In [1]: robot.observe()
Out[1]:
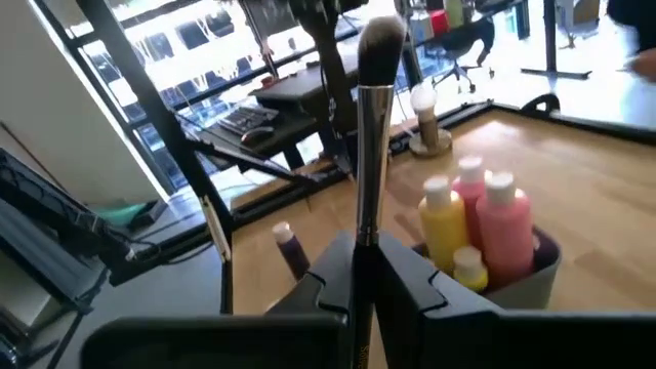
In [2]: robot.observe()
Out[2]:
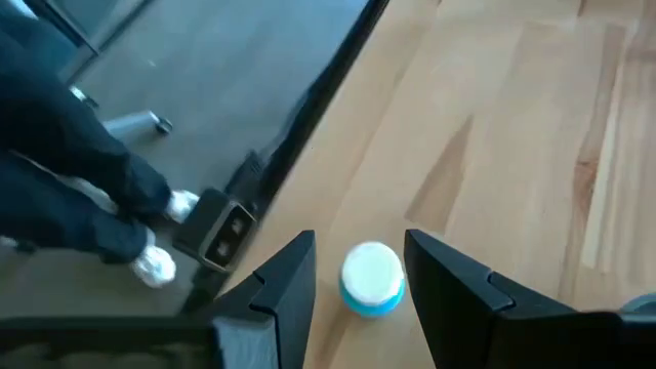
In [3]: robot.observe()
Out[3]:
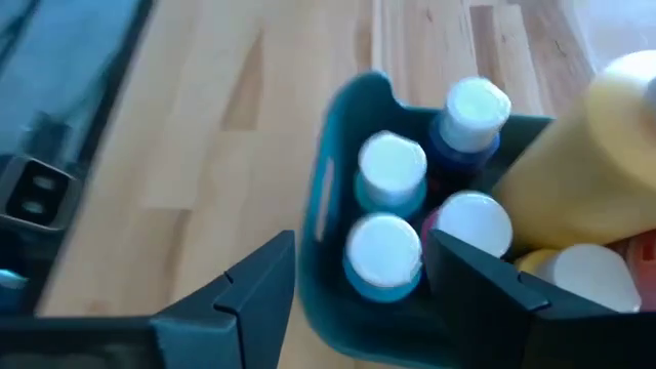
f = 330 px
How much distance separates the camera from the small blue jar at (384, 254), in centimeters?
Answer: ~12.4 cm.
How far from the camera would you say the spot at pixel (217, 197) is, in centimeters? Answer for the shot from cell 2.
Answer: ~22.1 cm.
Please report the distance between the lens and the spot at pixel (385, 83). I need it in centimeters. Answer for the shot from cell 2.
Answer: ~31.5 cm.
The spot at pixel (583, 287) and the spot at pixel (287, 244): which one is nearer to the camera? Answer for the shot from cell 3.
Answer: The spot at pixel (287, 244).
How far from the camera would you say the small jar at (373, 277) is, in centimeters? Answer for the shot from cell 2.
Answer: ~14.6 cm.
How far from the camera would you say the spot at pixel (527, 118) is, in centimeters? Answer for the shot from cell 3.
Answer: ~19.3 cm.
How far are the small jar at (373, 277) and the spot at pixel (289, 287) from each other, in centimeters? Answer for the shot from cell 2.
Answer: ~8.6 cm.
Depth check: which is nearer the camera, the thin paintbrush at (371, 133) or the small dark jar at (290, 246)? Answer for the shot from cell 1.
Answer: The thin paintbrush.
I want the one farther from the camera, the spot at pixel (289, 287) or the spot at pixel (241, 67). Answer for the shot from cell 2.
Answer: The spot at pixel (241, 67).
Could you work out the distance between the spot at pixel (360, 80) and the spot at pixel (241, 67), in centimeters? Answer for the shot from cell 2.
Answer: ~129.5 cm.
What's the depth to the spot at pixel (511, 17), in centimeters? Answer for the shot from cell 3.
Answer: ~29.2 cm.
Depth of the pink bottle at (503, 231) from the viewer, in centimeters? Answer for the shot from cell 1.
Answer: ~32.7 cm.
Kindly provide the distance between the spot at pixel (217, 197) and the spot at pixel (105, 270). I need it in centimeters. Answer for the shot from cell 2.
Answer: ~111.8 cm.
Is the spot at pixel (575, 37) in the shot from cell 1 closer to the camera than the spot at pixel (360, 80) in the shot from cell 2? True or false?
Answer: False.
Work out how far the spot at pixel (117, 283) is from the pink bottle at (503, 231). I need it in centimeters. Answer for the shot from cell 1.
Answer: ~79.6 cm.
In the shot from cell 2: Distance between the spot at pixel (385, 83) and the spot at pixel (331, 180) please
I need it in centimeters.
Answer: ~11.2 cm.
